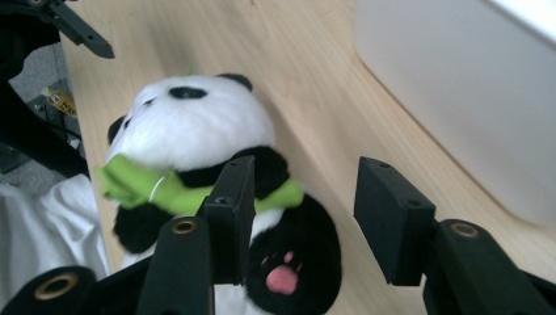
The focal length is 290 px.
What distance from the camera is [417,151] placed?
0.262 metres

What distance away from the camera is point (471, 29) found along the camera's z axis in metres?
0.154

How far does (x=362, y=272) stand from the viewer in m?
0.236

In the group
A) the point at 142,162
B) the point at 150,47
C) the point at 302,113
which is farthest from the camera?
the point at 150,47

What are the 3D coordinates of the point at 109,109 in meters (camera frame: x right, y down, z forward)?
(-0.206, -0.059, 0.347)

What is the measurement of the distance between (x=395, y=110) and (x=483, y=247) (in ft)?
0.788

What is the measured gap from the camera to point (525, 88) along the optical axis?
0.147m

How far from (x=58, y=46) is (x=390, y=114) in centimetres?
174.1

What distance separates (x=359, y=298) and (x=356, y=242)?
4.4 centimetres

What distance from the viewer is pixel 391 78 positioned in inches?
10.24

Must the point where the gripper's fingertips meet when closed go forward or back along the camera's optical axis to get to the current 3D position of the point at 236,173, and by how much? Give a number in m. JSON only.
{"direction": "back", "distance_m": 0.022}

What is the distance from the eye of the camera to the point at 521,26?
13.0cm

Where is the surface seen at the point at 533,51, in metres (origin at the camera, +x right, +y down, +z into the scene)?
(0.119, -0.049, 0.132)

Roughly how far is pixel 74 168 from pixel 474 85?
0.652 m

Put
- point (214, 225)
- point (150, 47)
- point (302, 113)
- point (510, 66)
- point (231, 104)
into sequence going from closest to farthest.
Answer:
point (214, 225)
point (510, 66)
point (231, 104)
point (302, 113)
point (150, 47)

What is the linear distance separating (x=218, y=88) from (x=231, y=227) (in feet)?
0.554

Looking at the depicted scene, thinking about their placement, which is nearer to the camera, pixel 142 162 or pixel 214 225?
pixel 214 225

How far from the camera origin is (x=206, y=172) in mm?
185

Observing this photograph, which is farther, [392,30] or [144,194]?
[392,30]

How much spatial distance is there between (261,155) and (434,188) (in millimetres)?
165

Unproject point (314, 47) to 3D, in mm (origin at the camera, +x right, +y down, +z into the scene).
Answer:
(41, -125, 325)

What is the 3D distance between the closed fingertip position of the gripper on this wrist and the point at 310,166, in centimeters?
16.6

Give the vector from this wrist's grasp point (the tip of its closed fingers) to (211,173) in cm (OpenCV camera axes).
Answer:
(-5.2, 0.4, 7.3)

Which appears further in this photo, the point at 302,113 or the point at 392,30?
the point at 302,113

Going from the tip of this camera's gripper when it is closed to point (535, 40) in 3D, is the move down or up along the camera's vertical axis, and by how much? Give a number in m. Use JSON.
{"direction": "up", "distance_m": 0.060}

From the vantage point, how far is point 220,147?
191 millimetres

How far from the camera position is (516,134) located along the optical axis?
17.1 cm
